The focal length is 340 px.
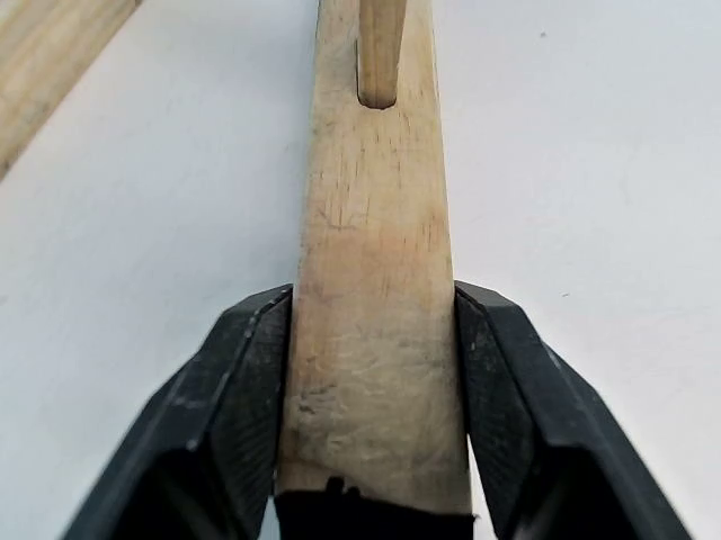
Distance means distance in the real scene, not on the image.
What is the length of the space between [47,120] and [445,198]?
14.0 cm

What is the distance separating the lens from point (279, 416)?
7.6 cm

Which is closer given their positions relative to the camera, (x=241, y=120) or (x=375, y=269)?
(x=375, y=269)

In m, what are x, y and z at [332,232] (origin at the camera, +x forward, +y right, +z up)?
(0.092, -0.009, 0.014)

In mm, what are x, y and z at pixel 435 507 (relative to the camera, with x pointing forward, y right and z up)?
(70, 14, -46)

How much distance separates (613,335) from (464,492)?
7.1cm

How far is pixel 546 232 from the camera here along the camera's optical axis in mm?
114

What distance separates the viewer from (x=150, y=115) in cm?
12.1

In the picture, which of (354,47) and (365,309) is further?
(354,47)

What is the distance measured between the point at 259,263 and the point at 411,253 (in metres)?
0.046

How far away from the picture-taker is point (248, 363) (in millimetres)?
63

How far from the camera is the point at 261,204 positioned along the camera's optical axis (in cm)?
11.0

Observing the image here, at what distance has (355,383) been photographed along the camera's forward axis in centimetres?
7.7

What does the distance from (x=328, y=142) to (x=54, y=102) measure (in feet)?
0.340

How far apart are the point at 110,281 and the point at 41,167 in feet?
0.167

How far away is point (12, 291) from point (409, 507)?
125 millimetres

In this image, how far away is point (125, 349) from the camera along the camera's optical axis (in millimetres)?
96

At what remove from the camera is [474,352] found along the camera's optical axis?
0.245 ft

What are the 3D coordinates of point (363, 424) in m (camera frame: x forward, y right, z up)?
(0.074, -0.001, -0.031)

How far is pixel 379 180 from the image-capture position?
9.8 cm

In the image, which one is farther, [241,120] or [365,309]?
[241,120]
